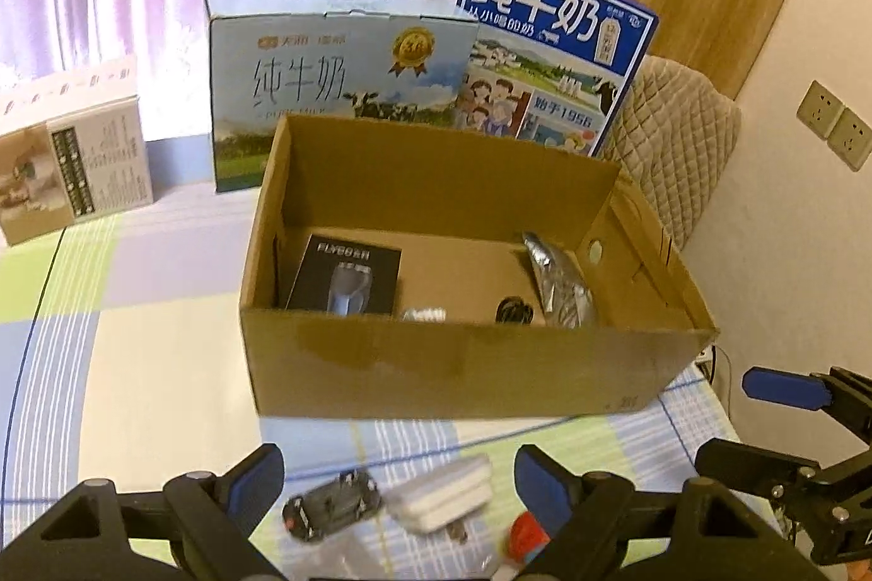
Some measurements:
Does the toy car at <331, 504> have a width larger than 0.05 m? no
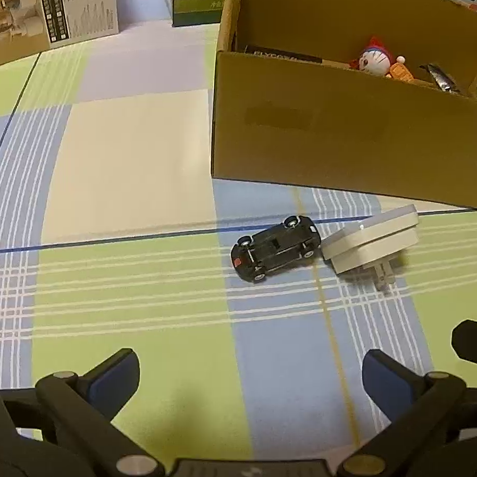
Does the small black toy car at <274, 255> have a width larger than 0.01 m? yes
